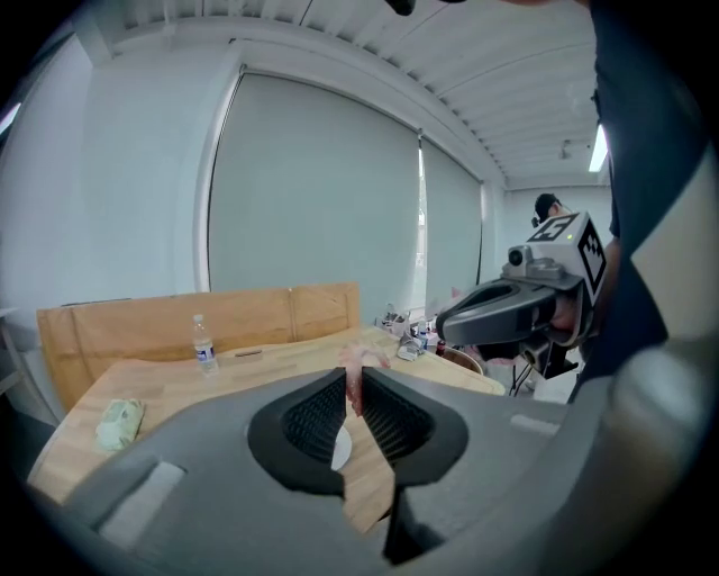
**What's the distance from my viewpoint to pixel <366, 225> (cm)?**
133.1 centimeters

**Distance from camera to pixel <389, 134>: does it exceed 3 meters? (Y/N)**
N

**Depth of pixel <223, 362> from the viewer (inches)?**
21.6 inches

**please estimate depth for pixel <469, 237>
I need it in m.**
2.412 meters

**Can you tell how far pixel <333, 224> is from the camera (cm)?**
116.8 centimeters

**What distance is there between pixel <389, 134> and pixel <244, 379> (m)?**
2.119 meters

